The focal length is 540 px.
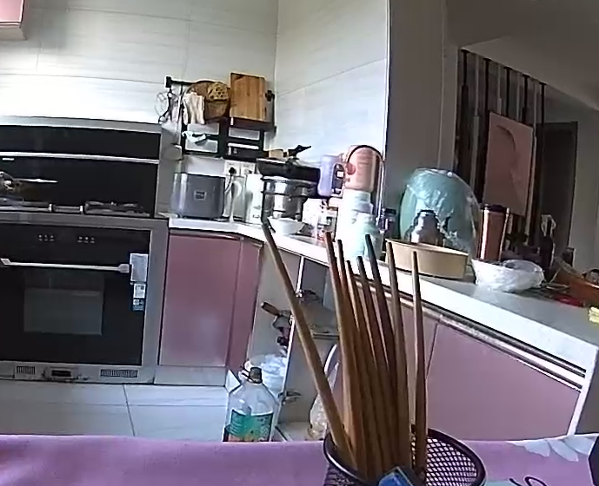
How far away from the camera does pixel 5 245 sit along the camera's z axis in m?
2.052

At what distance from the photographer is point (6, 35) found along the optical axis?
2360 mm

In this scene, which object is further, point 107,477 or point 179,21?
point 179,21

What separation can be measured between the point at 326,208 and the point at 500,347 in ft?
3.998

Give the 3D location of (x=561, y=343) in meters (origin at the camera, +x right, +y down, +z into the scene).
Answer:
(0.432, 0.140, 0.783)

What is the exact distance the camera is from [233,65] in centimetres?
296.0

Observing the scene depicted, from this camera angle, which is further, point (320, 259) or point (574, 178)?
point (574, 178)

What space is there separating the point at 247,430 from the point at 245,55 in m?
2.114

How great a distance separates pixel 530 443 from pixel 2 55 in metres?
2.903

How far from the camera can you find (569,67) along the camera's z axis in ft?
12.137

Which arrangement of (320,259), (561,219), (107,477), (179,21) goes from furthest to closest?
(561,219), (179,21), (320,259), (107,477)

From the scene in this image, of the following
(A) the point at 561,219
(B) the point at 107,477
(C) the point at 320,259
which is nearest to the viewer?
(B) the point at 107,477

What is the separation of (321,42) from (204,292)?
52.16 inches

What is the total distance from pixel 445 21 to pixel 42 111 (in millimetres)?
2033

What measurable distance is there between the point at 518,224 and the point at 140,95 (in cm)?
292.6

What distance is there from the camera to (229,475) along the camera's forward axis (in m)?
0.374

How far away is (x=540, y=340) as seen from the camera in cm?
82.5

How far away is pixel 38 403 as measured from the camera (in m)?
1.965

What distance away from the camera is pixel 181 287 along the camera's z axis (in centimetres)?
239.5

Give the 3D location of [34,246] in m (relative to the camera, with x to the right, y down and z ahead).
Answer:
(-1.131, -0.004, 2.108)

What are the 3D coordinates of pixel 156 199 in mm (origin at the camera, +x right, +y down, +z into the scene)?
(-731, -236, 2716)

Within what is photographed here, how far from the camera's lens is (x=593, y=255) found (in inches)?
180.36

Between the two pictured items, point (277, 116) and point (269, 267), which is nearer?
point (269, 267)
